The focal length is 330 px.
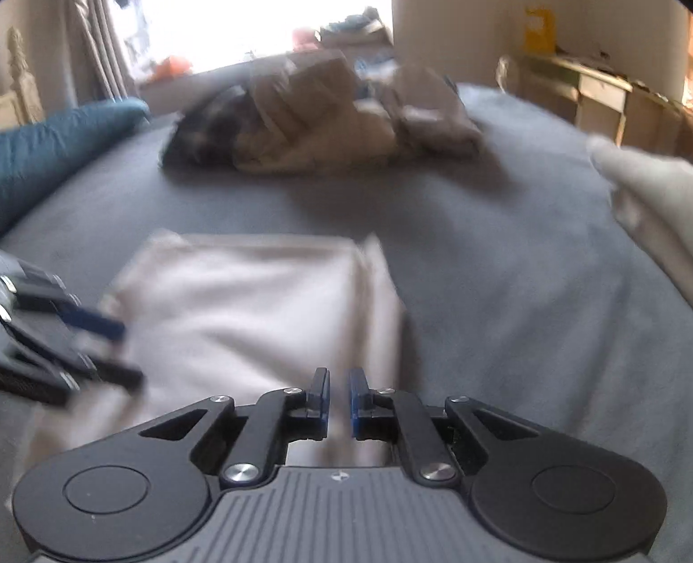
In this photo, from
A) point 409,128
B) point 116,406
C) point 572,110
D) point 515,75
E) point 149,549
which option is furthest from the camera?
point 572,110

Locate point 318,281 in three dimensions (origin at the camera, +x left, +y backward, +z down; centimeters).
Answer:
(2.0, -23.6, 0.0)

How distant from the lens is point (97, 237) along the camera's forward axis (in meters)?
0.39

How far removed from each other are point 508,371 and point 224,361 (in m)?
0.18

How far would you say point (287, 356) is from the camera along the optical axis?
0.18 meters

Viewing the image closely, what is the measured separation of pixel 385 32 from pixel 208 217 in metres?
1.69

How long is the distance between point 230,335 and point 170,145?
47.4cm

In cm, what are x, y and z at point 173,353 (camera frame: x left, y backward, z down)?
(11.6, -20.0, 4.8)

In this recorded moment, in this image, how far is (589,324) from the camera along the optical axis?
0.702 feet

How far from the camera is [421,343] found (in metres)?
0.22

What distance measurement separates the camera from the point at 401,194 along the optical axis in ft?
1.23

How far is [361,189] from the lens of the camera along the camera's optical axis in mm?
390

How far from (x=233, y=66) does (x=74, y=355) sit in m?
1.78

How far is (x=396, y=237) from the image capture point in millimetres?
313

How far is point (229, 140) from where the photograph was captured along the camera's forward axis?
1.502 ft

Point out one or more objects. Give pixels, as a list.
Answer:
- desk (599, 95)

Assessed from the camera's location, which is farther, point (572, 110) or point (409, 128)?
point (572, 110)

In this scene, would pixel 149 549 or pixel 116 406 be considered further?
pixel 116 406
